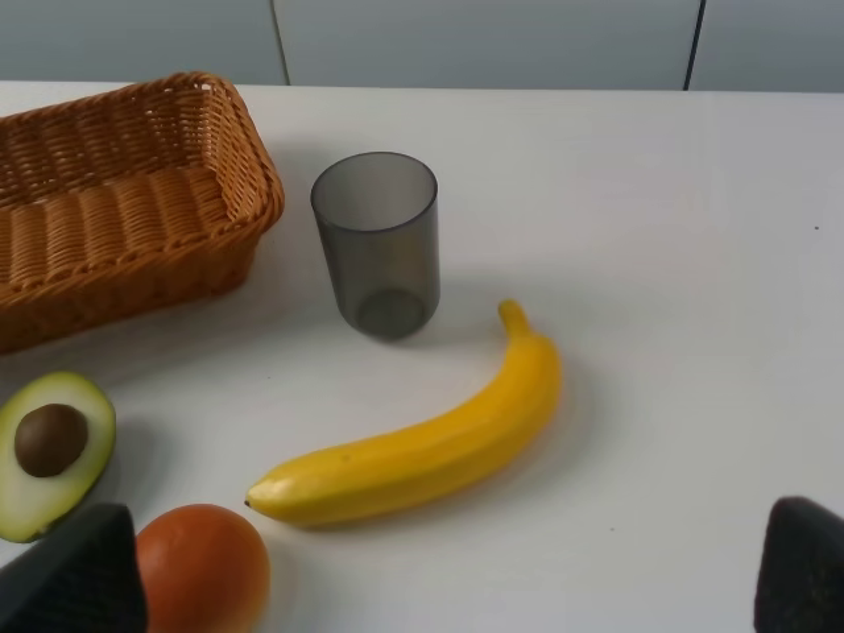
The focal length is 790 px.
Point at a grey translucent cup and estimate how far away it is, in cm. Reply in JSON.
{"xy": [377, 243], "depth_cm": 41.5}
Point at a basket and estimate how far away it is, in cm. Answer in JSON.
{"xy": [133, 284], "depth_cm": 46.9}
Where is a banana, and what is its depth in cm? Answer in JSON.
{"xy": [422, 447], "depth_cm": 39.7}
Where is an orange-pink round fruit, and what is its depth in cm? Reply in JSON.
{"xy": [199, 570], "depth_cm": 34.4}
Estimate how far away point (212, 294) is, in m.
0.519
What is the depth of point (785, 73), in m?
0.764
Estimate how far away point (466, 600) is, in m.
0.378
